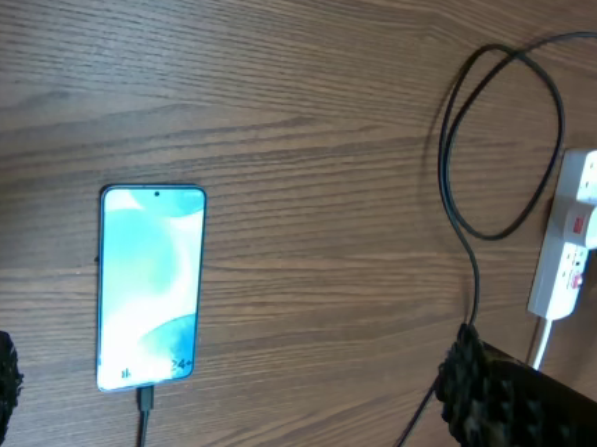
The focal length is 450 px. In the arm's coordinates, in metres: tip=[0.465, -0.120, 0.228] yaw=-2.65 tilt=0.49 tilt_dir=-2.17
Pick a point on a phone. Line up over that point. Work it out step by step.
Phone: at (151, 219)
Going straight down, the gripper lands at: (85, 175)
Error right in the picture: about 0.041 m
Error up in the picture: about -0.033 m
Picture right, in the arm's axes = (cos(yaw), sin(yaw)) = (cos(-2.65), sin(-2.65)) = (-0.882, -0.472)
Picture up, in the arm's axes = (-sin(yaw), cos(yaw)) = (0.472, -0.882)
Move = error right * picture right + error up * picture up = 0.041 * (-0.882, -0.472) + (-0.033) * (0.472, -0.882) = (-0.052, 0.010) m
New position = tip + move = (0.465, -0.120) + (-0.052, 0.010) = (0.413, -0.110) m
Distance to move = sqrt((-0.052)^2 + 0.010^2) = 0.053 m
Lined up before the move (within 0.02 m)? 0.053 >= 0.02, so no
